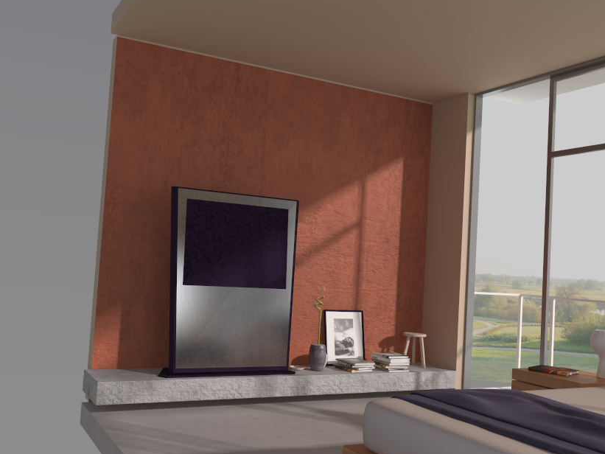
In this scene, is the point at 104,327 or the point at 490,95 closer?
the point at 104,327

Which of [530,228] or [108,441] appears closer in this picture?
[108,441]

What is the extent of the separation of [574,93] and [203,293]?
2078 centimetres

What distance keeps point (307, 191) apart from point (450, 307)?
1.93m

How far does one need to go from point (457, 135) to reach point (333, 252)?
6.01 feet

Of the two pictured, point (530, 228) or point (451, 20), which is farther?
point (530, 228)

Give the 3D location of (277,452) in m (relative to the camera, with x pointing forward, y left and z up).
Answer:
(4.35, 0.17, -1.50)

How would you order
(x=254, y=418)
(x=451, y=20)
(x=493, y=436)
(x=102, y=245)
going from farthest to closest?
(x=102, y=245)
(x=254, y=418)
(x=451, y=20)
(x=493, y=436)

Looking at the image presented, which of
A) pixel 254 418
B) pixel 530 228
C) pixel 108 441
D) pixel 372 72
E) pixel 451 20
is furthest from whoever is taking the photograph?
pixel 530 228

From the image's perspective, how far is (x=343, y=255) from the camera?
6731 mm

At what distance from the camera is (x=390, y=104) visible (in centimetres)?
707

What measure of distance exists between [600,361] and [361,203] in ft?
9.62

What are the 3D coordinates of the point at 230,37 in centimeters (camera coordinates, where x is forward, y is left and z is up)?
(560, 62, 162)

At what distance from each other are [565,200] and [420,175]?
56.6 feet

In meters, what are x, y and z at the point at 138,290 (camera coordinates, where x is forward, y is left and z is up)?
(5.75, 1.43, -0.55)

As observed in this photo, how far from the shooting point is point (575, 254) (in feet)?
73.5

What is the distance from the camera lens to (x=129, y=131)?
18.8 ft

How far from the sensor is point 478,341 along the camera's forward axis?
22839mm

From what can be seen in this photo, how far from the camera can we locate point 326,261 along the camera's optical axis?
21.8 ft

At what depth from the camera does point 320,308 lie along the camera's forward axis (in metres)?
6.59

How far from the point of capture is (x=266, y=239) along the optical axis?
19.3 ft

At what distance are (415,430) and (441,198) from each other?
14.3 ft

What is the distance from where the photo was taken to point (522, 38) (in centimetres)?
520
